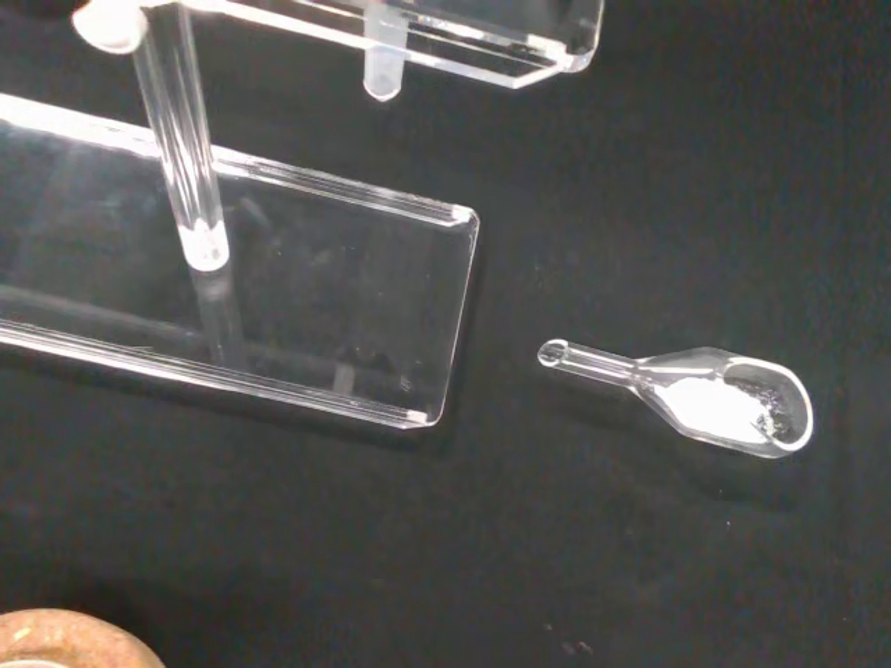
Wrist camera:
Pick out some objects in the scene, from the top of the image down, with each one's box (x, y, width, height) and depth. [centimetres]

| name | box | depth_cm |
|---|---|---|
| clear acrylic rack | [0, 0, 603, 429] | 32.5 |
| small plastic tube | [363, 1, 45, 101] | 15.4 |
| glass weighing funnel | [537, 340, 276, 118] | 32.7 |
| brown round object | [0, 610, 163, 58] | 24.4 |

